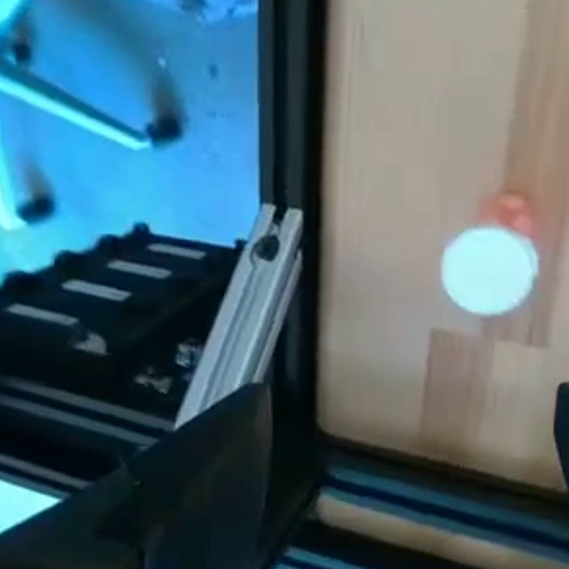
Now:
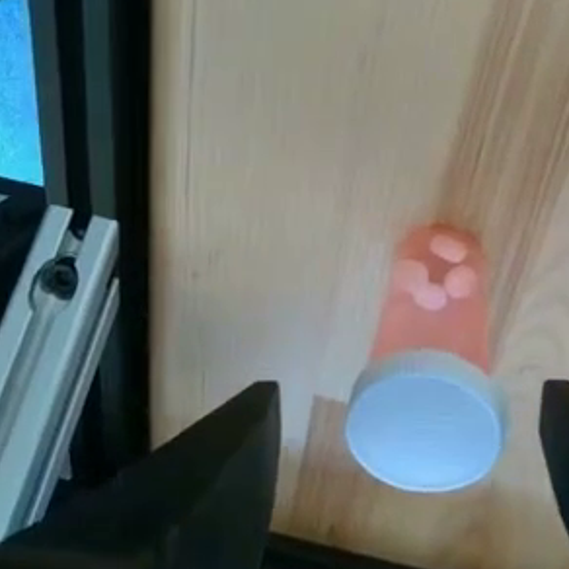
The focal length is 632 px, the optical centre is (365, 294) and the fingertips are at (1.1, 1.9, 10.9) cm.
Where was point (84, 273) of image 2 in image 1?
[283, 243]
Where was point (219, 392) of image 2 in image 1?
[364, 334]
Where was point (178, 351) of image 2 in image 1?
[338, 306]
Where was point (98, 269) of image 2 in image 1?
[290, 241]
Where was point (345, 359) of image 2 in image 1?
[451, 299]
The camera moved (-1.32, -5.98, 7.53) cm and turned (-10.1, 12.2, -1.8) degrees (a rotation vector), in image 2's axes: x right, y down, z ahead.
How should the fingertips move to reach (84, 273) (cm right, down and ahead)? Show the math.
In image 1: (283, 243)
Lens distortion: small
With the camera's turn undone = (283, 243) rotated by (10.1, -12.2, 1.8) degrees = (138, 117)
Shift in y = 117 - 273 = -156 px
Pixels from centre = 117 - 294 = -177 px
Depth = (focal length · move down - pixels from centre · move ahead) / shift = (632 · (-5.98) - (-177) · 7.53) / (-156) = (-3779.36 - (-1332.81)) / (-156) = -2446.55 / (-156) = 15.7 cm
Right of the camera = (x - centre x) · depth / focal length = (84 - 365) · 15.7 / 632 = -7.0 cm
Down from the camera = (y - centre y) · depth / focal length = (273 - 294) · 15.7 / 632 = -0.5 cm
From the fingertips = (right, down, depth) - fingertips = (-7.0, -0.5, 15.7) - (1.1, 1.9, 10.9) = (-8.1, -2.4, 4.8) cm
Would the fingertips close on that exact spot? no
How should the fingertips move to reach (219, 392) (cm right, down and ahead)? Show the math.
In image 1: (364, 334)
Lens distortion: small
With the camera's turn undone = (364, 334) rotated by (10.1, -12.2, 1.8) degrees = (227, 219)
Shift in y = 219 - 392 = -173 px
Pixels from centre = 219 - 294 = -75 px
Depth = (focal length · move down - pixels from centre · move ahead) / shift = (632 · (-5.98) - (-75) · 7.53) / (-173) = (-3779.36 - (-564.75)) / (-173) = -3214.61 / (-173) = 18.6 cm
Right of the camera = (x - centre x) · depth / focal length = (219 - 365) · 18.6 / 632 = -4.3 cm
Down from the camera = (y - centre y) · depth / focal length = (392 - 294) · 18.6 / 632 = 2.9 cm
From the fingertips = (right, down, depth) - fingertips = (-4.3, 2.9, 18.6) - (1.1, 1.9, 10.9) = (-5.4, 1.0, 7.7) cm
Would the fingertips close on that exact spot? no
